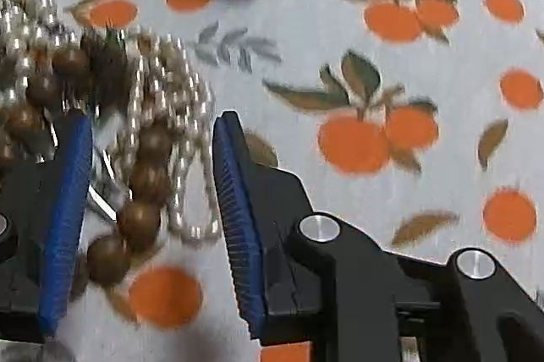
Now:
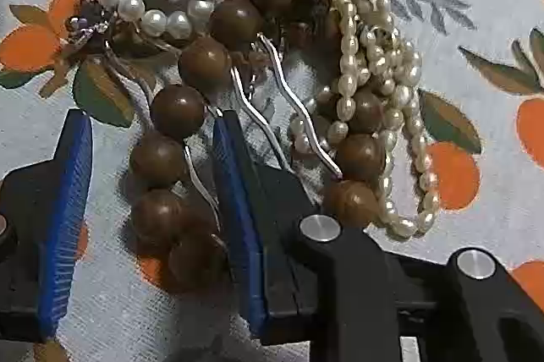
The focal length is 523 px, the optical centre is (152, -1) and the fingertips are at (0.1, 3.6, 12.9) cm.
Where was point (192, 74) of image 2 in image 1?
[14, 133]
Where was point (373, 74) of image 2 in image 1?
[158, 115]
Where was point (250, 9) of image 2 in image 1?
[54, 80]
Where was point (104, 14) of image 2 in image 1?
out of view
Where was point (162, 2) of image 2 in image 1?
[0, 82]
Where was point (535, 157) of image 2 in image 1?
[339, 167]
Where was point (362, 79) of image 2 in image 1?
[147, 120]
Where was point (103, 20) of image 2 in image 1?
out of view
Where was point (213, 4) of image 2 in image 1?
[28, 80]
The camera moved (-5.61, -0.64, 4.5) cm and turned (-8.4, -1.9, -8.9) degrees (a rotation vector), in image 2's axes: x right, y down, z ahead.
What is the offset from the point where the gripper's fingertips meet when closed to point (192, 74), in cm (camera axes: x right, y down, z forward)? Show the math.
Same point in image 1: (14, 133)
Lens distortion: small
Without the rotation = (14, 133) rotated by (8.4, 1.9, 8.9) degrees = (23, 33)
Shift in x = 23 - 192 = -169 px
Pixels from centre = 23 - 152 = -129 px
Depth = (focal length * move right - pixels from centre * move ahead) / shift = (523 * (-5.61) - (-129) * 4.5) / (-169) = (-2934.03 - (-580.5)) / (-169) = -2353.53 / (-169) = 13.9 cm
Right of the camera = (x - centre x) * depth / focal length = (192 - 152) * 13.9 / 523 = 1.1 cm
Down from the camera = (y - centre y) * depth / focal length = (74 - (-1)) * 13.9 / 523 = 2.0 cm
From the fingertips = (right, down, depth) - fingertips = (1.1, 2.0, 13.9) - (0.1, 3.6, 12.9) = (1.0, -1.6, 1.0) cm
Between the fingers? maybe
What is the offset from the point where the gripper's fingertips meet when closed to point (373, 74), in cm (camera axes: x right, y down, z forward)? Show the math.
Same point in image 1: (158, 115)
Lens distortion: too large to triangulate
Depth by eye ≈ 13.3 cm
Right of the camera ≈ 6.0 cm
Down from the camera ≈ 2.1 cm
From the fingertips = (right, down, depth) - fingertips = (6.0, 2.1, 13.3) - (0.1, 3.6, 12.9) = (5.9, -1.5, 0.4) cm
Between the fingers? no
